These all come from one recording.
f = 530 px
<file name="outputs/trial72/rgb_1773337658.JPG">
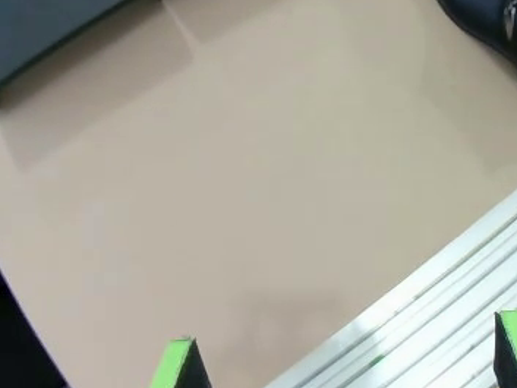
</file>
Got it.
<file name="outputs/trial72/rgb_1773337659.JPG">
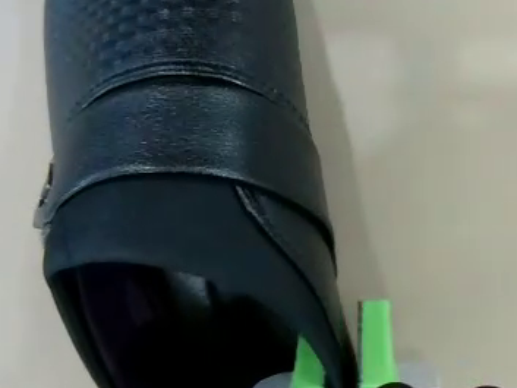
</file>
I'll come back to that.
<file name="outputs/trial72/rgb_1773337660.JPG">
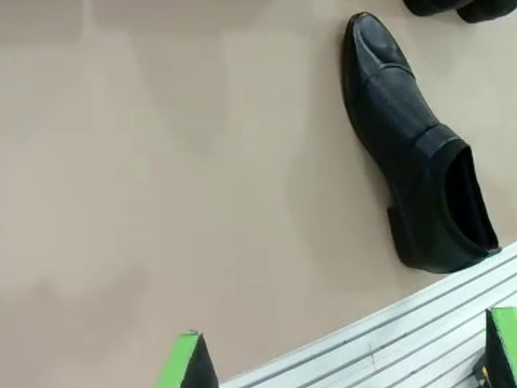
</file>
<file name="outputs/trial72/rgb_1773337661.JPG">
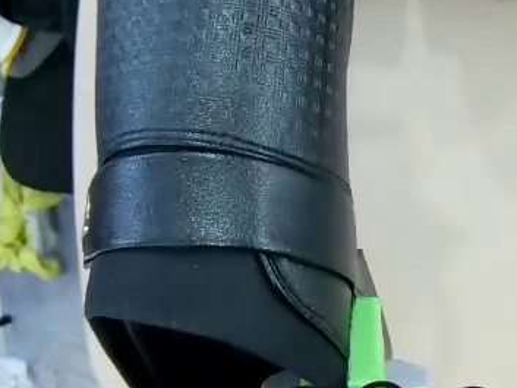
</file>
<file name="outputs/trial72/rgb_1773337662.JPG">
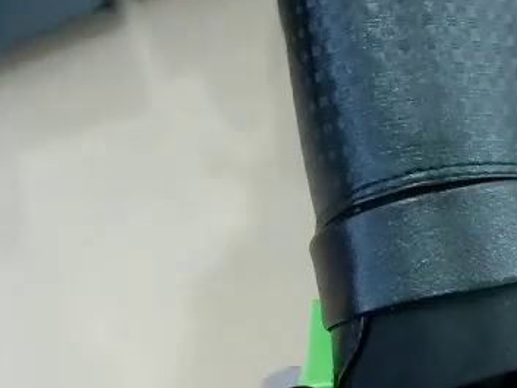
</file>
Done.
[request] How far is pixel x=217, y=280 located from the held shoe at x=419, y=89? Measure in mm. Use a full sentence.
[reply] Between pixel x=217, y=280 and the held shoe at x=419, y=89, the distance is 319 mm.
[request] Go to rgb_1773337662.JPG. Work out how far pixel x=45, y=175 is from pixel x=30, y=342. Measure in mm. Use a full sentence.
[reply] The straight-line distance between pixel x=45, y=175 and pixel x=30, y=342 is 136 mm.
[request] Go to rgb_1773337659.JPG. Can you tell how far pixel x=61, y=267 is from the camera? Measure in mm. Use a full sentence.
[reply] Seen from the camera, pixel x=61, y=267 lies at a depth of 108 mm.
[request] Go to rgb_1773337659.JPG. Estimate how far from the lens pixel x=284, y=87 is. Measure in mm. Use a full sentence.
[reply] The distance between the camera and pixel x=284, y=87 comes out to 124 mm.
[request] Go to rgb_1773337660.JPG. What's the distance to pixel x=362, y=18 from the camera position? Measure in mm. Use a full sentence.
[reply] The camera is separated from pixel x=362, y=18 by 500 mm.
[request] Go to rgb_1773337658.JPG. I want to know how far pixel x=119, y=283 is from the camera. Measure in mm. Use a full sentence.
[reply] The estimated depth of pixel x=119, y=283 from the camera is 492 mm.
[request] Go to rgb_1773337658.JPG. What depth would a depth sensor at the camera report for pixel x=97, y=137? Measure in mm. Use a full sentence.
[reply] The scene depth at pixel x=97, y=137 is 518 mm.
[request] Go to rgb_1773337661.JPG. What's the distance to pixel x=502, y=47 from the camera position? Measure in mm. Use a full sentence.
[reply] The range from the camera to pixel x=502, y=47 is 386 mm.
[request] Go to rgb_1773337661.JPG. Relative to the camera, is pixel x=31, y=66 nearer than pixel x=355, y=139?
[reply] no
